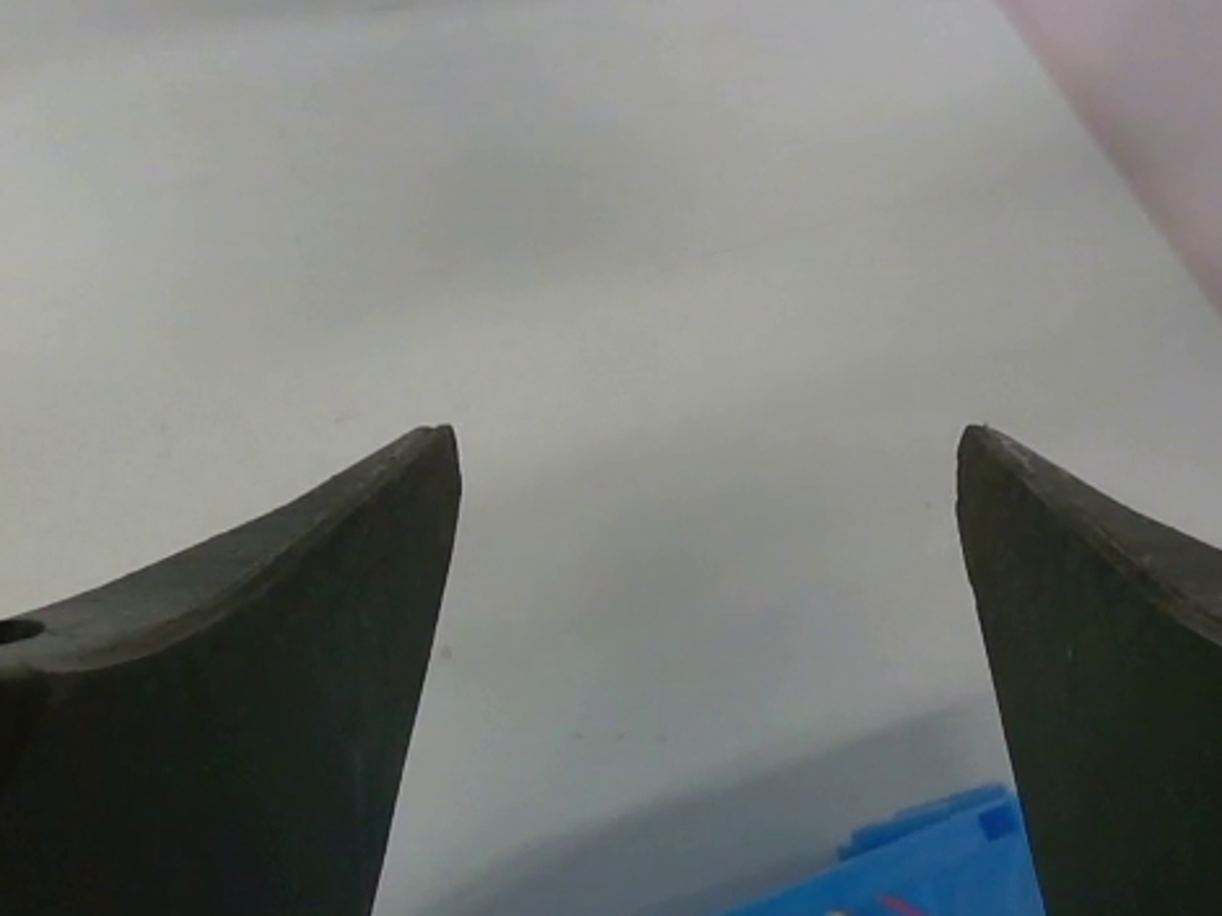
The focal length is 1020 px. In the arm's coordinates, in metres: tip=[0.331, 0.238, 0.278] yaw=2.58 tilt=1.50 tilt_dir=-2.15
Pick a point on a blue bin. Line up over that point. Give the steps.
Blue bin: pixel (927, 906)
Spot straight below the gripper: (509, 792)
Error right in the picture ≈ 0.137 m
Error up in the picture ≈ -0.036 m
Picture right, in the arm's axes = (cos(yaw), sin(yaw)) = (cos(2.58), sin(2.58)) = (-0.846, 0.533)
Picture up, in the arm's axes = (-sin(yaw), cos(yaw)) = (-0.533, -0.846)
Move = error right * picture right + error up * picture up = 0.137 * (-0.846, 0.533) + (-0.036) * (-0.533, -0.846) = (-0.097, 0.103) m
Goal = tip + move = (0.331, 0.238) + (-0.097, 0.103) = (0.234, 0.341) m
Length of the move = sqrt((-0.097)^2 + 0.103^2) = 0.141 m
Lined up already (within 0.02 m)? 0.141 >= 0.02, so no
